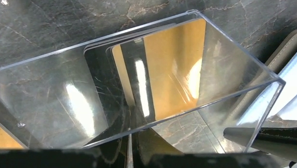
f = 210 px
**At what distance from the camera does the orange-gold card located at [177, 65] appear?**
5.6 in

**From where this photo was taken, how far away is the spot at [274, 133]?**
4.7 in

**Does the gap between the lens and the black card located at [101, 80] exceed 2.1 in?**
Yes

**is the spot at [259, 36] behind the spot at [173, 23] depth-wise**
Yes

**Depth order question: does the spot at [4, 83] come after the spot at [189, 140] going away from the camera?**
No

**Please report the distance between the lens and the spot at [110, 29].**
4.4 in

